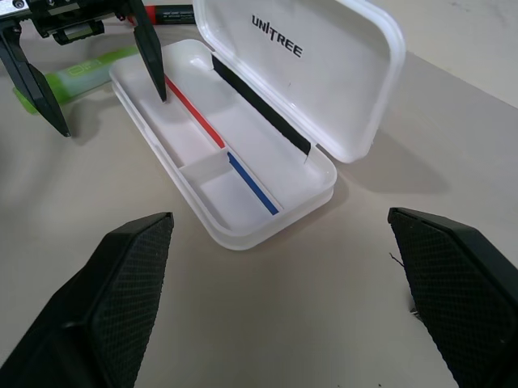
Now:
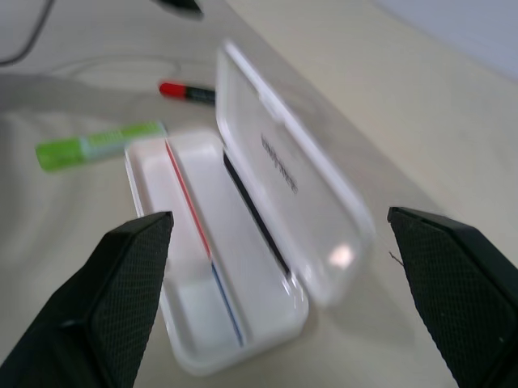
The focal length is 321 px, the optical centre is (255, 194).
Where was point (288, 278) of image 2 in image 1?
[308, 153]
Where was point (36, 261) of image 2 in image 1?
[51, 188]
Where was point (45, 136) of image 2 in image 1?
hidden
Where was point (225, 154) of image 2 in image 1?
[214, 58]
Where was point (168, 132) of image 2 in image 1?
hidden
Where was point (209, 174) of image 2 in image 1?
[202, 81]
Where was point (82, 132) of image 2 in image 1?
[60, 69]
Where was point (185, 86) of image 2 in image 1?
[155, 6]
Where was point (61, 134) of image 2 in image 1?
hidden
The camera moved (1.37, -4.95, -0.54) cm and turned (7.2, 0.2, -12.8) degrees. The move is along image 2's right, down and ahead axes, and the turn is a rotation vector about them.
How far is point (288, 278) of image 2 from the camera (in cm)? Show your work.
In image 1: (308, 153)
Lens distortion: small
Corrected for the turn = (308, 153) rotated by (-7.2, -0.2, 12.8) degrees = (310, 206)
Parallax in y = 206 - 278 = -72 px
Pixels from centre = 206 - 194 = 12 px
Depth = (focal length * move down - pixels from centre * move ahead) / parallax = (321 * (-4.95) - 12 * (-0.54)) / (-72) = (-1588.95 - (-6.48)) / (-72) = -1582.47 / (-72) = 22.0 cm
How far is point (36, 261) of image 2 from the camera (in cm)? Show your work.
In image 1: (51, 188)
Lens distortion: small
Corrected for the turn = (51, 188) rotated by (-7.2, -0.2, 12.8) degrees = (52, 183)
Parallax in y = 183 - 261 = -78 px
Pixels from centre = 183 - 194 = -11 px
Depth = (focal length * move down - pixels from centre * move ahead) / parallax = (321 * (-4.95) - (-11) * (-0.54)) / (-78) = (-1588.95 - 5.94) / (-78) = -1594.89 / (-78) = 20.4 cm
